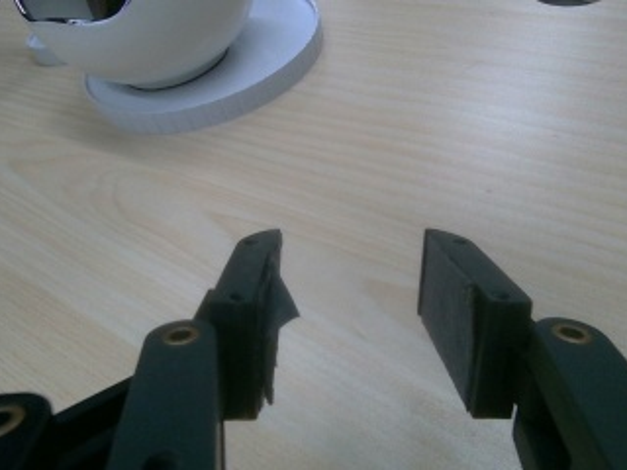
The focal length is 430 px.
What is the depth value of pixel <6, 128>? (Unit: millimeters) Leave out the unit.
292
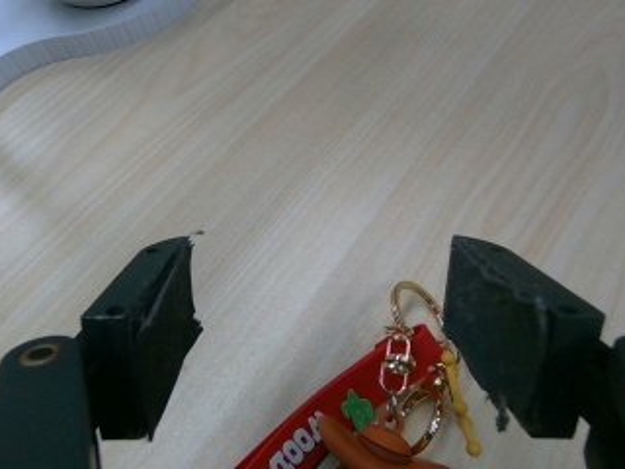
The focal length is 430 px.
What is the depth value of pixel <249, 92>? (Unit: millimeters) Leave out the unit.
230
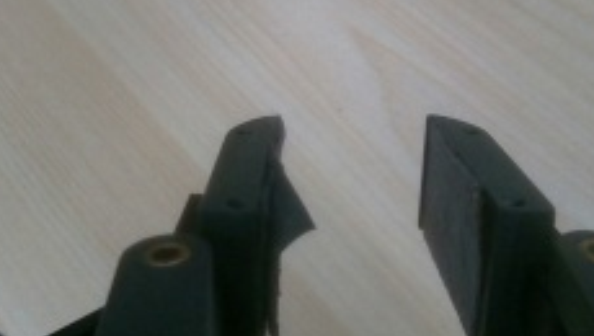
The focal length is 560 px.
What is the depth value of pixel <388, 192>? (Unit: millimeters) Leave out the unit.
170
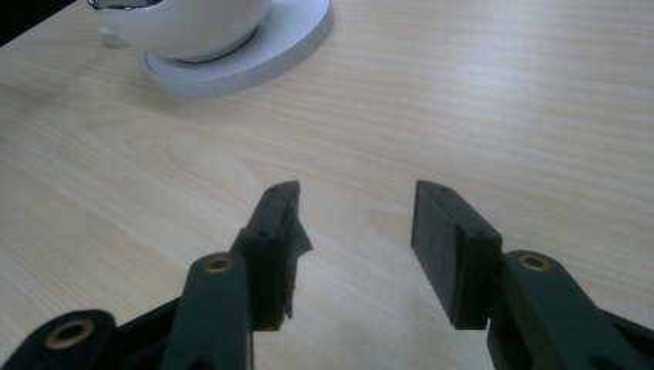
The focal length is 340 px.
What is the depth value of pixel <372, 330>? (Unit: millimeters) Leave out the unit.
128
